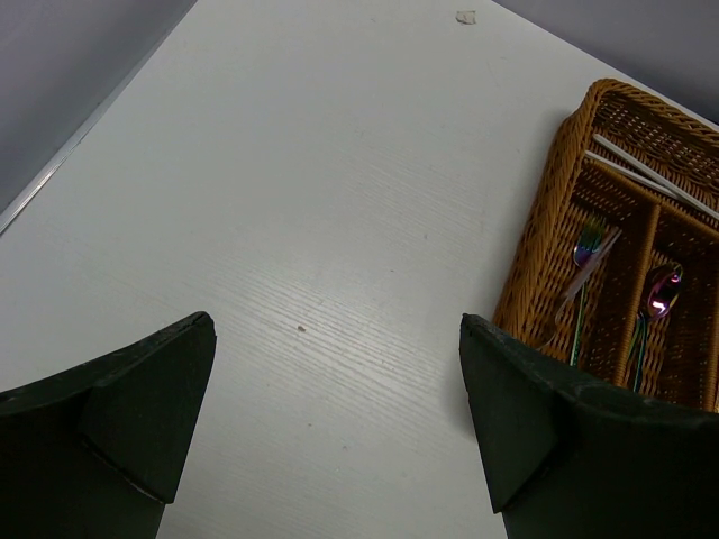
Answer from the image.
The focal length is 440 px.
Input: The green-handled fork at pixel column 595, row 227, relative to the gripper: left side or right side?
Output: Right
Input: Would moving the gripper 7 inches in its pointing direction leave it still before the green-handled fork at pixel column 595, row 227? Reply YES or NO.
Output: YES
